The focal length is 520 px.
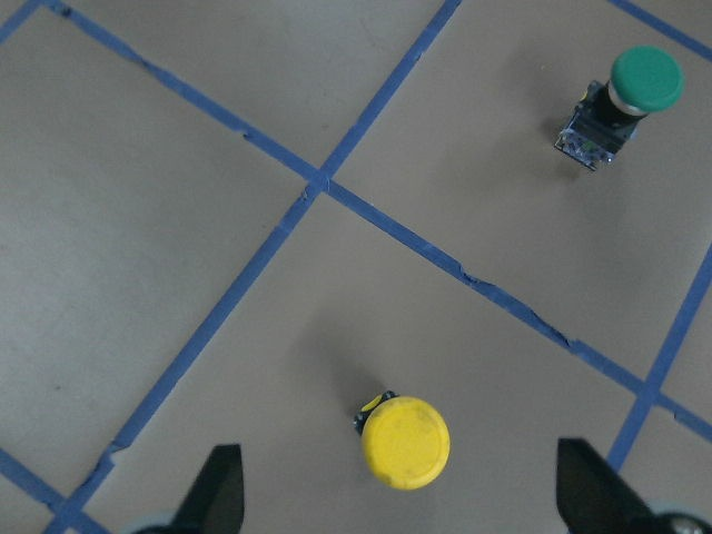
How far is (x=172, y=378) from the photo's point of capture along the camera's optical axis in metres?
0.305

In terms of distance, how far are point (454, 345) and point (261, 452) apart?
12.9 centimetres

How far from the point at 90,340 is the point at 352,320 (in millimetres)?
156

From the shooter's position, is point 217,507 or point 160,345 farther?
point 160,345

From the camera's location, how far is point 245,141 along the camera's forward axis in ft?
1.117

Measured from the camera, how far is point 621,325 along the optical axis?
32.1 cm

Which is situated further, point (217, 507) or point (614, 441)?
point (614, 441)

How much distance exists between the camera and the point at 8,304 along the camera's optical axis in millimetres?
312

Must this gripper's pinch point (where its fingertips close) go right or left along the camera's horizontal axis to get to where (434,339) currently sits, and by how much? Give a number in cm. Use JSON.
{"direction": "right", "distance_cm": 3.5}

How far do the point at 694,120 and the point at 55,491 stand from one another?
466 millimetres

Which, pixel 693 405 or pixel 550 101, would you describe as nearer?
pixel 693 405

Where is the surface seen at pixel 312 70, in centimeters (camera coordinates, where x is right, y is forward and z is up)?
(-3.2, 35.4, 13.4)

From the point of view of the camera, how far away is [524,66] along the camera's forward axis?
0.360 metres

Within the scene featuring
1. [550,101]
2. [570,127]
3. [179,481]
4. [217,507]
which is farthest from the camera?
[550,101]

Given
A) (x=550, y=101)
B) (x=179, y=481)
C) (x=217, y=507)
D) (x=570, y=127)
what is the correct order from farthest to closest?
(x=550, y=101), (x=570, y=127), (x=179, y=481), (x=217, y=507)

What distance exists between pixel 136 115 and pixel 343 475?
264mm

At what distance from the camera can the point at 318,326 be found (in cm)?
31.5

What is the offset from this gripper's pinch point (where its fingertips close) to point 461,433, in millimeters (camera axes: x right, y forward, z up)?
(48, 143, -40)

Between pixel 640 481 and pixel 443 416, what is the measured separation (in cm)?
12.0

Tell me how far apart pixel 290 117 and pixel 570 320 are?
0.222m

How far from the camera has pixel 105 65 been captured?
35.0cm

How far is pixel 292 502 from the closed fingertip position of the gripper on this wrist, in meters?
0.159

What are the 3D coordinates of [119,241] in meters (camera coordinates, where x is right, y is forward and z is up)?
(-0.149, 0.323, 0.016)

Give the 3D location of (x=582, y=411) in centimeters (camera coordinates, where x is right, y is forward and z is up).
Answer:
(13.4, 30.9, -8.6)

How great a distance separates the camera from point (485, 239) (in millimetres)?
331

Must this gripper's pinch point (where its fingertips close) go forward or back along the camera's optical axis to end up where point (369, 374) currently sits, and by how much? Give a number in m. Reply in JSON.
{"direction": "forward", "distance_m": 0.149}

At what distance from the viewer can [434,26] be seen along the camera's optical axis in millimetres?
365
